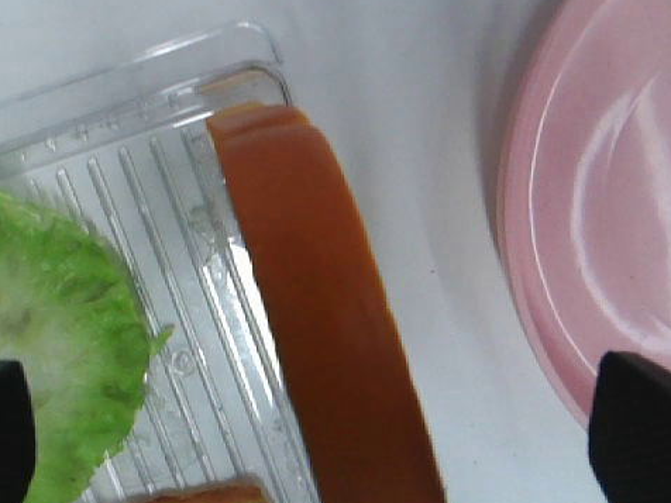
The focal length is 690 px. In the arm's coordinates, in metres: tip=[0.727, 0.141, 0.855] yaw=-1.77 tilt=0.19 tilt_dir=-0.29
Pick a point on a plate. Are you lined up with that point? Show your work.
Plate: pixel (632, 186)
Spot straight below the gripper: (311, 405)
Offset right in the image ≈ 0.112 m
Offset up in the image ≈ 0.026 m
Image right, in the arm's axes = (cos(yaw), sin(yaw)) = (cos(-1.77), sin(-1.77)) = (-0.198, -0.980)
Image up, in the arm's axes = (-sin(yaw), cos(yaw)) = (0.980, -0.198)
Move = offset right × image right + offset up × image up = 0.112 × (-0.198, -0.980) + 0.026 × (0.980, -0.198) = (0.003, -0.115) m
Target = tip + move = (0.727, 0.141) + (0.003, -0.115) = (0.730, 0.026) m
Distance to move = √(0.003² + (-0.115)²) = 0.115 m
Lined up (within 0.02 m)? 0.115 ≥ 0.02, so no
